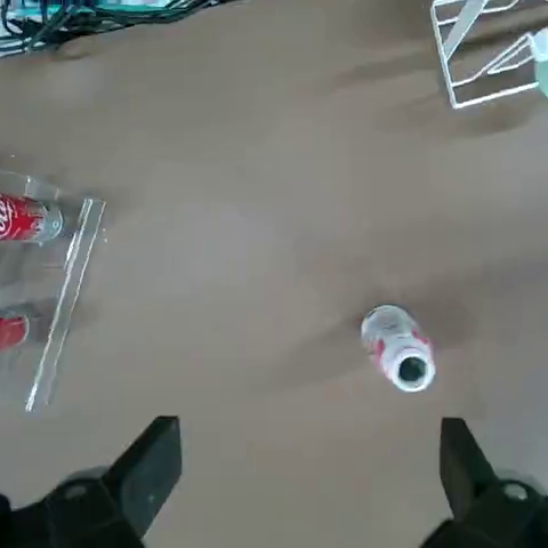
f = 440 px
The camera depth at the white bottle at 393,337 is 439 mm.
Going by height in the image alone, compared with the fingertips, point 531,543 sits lower.
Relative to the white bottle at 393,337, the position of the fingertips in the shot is lower.
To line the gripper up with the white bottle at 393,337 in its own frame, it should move 58 mm right and 42 mm down.
